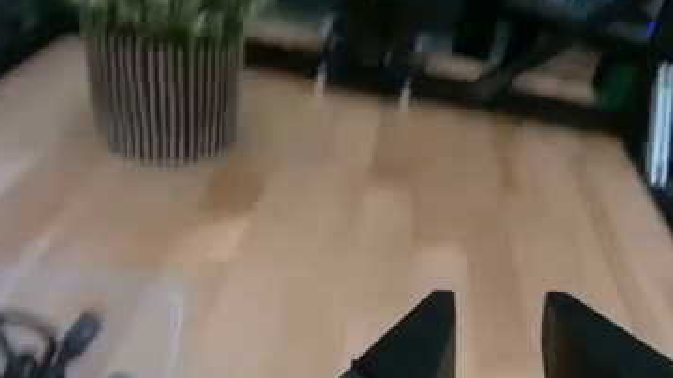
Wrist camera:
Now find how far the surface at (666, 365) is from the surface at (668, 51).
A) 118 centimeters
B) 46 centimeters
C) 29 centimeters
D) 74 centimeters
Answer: D
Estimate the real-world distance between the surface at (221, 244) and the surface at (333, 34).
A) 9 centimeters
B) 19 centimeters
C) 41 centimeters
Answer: C
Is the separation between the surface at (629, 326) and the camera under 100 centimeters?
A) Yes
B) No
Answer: A
